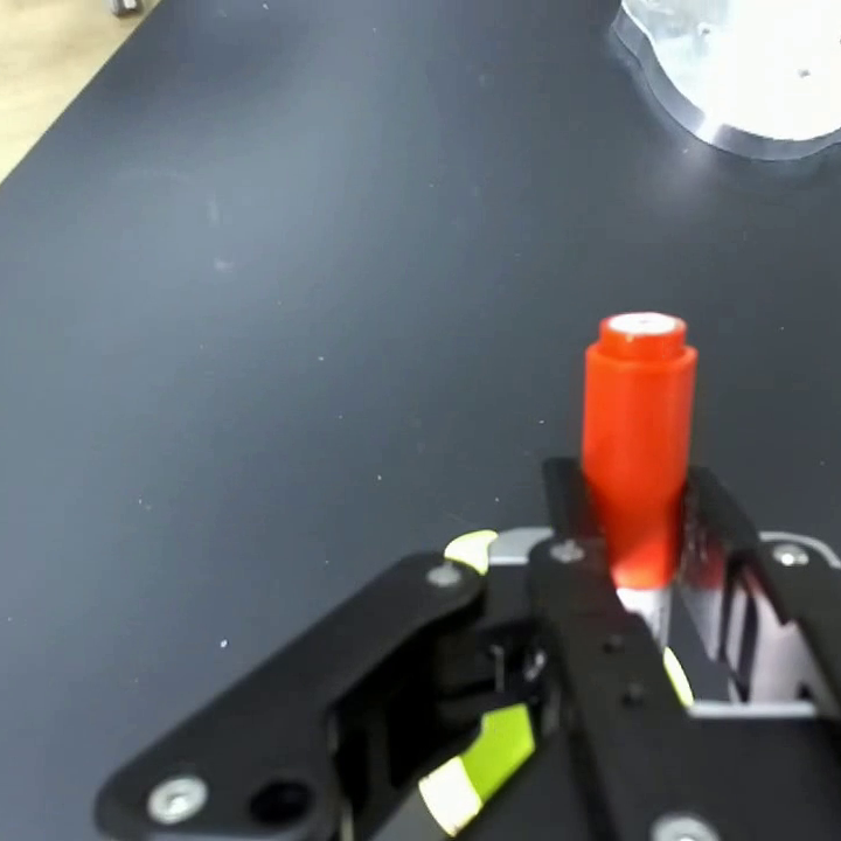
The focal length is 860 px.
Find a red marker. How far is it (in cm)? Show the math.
Pixel: (639, 360)
Endpoints: (582, 448), (688, 453)
Size in pixels = sqrt((688 - 582)^2 + (453 - 448)^2) = 106 px
True size: about 1.9 cm
Depth = focal length * true size / size in pixels = 860 * 1.9 / 106 = 15.4 cm
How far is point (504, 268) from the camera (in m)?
0.468
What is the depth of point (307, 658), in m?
0.103
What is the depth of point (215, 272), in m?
0.434
